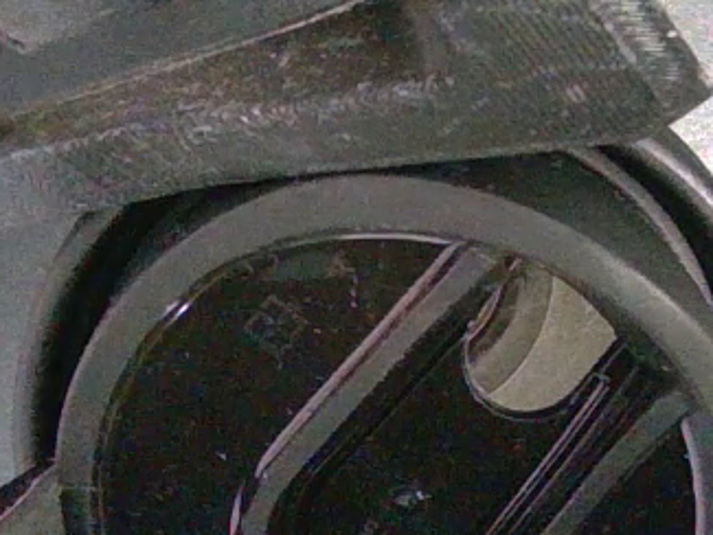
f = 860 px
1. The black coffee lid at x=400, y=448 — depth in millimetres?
85
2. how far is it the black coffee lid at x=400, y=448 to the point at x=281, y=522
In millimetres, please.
14
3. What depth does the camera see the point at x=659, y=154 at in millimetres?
84
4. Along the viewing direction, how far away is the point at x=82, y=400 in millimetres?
82
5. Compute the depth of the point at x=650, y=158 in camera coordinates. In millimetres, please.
85
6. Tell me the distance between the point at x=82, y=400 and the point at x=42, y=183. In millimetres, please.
20
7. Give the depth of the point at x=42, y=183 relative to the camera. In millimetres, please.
81
